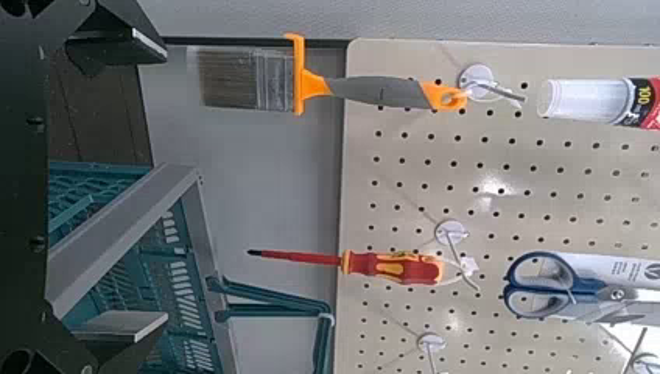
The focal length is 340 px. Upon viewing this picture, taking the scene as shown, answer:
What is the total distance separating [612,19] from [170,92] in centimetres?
49.1

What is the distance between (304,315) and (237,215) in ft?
0.613

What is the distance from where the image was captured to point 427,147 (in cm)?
37.7

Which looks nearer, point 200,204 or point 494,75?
point 200,204

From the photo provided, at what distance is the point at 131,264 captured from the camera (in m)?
0.333

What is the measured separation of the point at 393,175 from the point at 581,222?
8.84 inches

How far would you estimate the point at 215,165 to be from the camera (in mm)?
443

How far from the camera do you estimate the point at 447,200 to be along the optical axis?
396mm

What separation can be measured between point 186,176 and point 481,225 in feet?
1.078

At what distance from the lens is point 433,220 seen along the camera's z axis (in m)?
0.407

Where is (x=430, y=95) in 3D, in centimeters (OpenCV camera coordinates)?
(8.0, -7.8, 27.5)

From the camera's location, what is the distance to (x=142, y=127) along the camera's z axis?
0.435m

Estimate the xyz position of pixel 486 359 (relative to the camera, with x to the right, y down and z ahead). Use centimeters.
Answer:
(21.8, 23.8, 47.4)

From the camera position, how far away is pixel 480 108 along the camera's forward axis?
35.5 centimetres

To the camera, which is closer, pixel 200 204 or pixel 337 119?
pixel 200 204

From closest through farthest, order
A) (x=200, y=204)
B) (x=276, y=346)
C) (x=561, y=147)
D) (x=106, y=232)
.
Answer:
1. (x=106, y=232)
2. (x=200, y=204)
3. (x=561, y=147)
4. (x=276, y=346)

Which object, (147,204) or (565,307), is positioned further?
(565,307)

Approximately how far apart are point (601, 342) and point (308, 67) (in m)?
0.517

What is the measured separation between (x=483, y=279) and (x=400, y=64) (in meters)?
0.284

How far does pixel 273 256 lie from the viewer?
0.349m

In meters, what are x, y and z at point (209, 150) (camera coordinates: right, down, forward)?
(-0.159, -0.053, 0.436)

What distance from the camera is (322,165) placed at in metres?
0.424

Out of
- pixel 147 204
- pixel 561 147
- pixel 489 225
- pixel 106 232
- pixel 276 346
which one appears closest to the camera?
pixel 106 232
